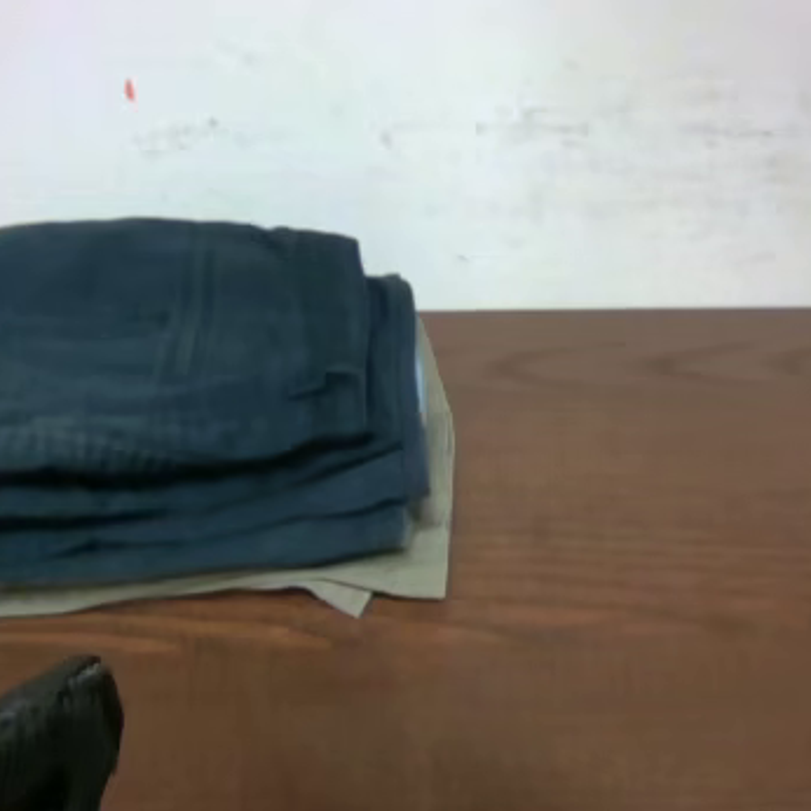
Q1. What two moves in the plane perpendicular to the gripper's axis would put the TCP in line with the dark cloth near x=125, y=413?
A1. 154mm to the left, 69mm down.

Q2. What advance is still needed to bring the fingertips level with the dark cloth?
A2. 225mm.

